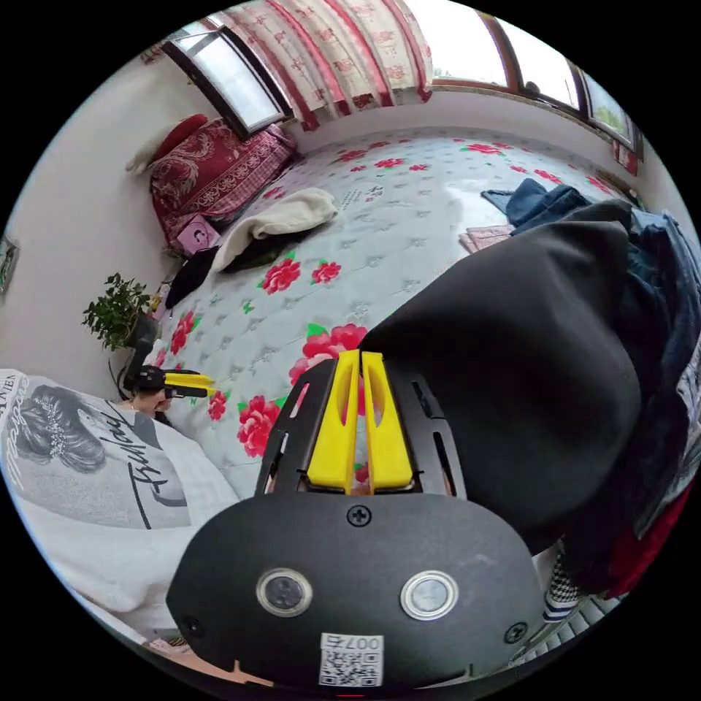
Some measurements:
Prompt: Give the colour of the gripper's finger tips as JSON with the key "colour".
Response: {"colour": "yellow"}

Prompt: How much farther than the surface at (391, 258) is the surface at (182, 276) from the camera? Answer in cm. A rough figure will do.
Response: 32

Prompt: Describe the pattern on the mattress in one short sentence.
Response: The mattress has a quilted surface printed with flowers and leaves.

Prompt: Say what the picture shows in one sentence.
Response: A fisheye view shows a gripper holding dark fabric over a bed with clothes on it, with a person in a printed white top at the left and windows behind.

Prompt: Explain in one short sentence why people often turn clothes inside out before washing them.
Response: It helps protect the outer side from fading and wear.

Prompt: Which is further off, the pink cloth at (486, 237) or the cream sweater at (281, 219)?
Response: cream sweater

